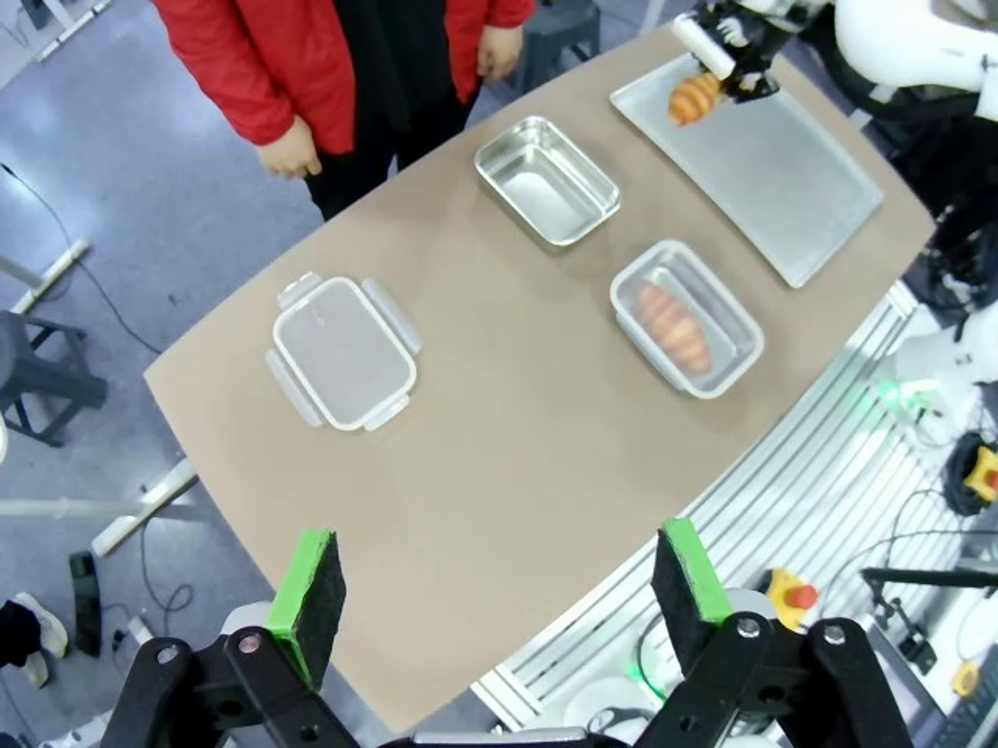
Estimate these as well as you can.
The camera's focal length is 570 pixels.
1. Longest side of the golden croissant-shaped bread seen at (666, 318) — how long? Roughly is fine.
About 14 centimeters.
